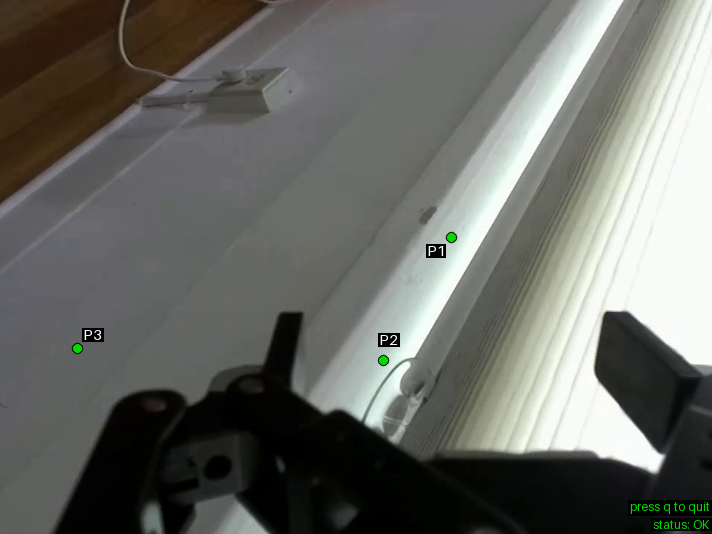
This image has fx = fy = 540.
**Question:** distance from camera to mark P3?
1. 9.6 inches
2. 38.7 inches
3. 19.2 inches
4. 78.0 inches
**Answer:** 3

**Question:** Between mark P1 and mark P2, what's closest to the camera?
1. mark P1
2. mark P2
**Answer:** 2

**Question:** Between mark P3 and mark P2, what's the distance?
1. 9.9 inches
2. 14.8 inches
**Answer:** 2

